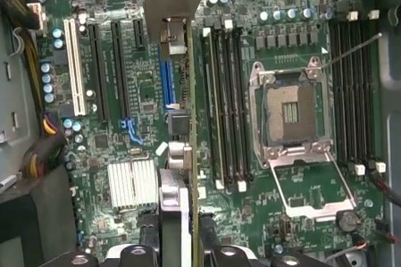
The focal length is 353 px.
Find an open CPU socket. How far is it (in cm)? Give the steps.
Location: (288, 110)
Endpoints: (280, 70), (314, 218)
Span in the image = sqrt((314 - 280)^2 + (218 - 70)^2) = 152 px
Real span: about 13.6 cm
Depth = focal length * real span / span in the image = 353 * 13.6 / 152 = 31.6 cm
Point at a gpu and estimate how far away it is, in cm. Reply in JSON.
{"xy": [178, 204], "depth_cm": 13.8}
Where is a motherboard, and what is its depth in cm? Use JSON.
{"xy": [130, 159], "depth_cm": 33.3}
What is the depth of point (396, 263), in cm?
34.5
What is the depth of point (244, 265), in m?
0.098
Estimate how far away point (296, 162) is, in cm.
33.2
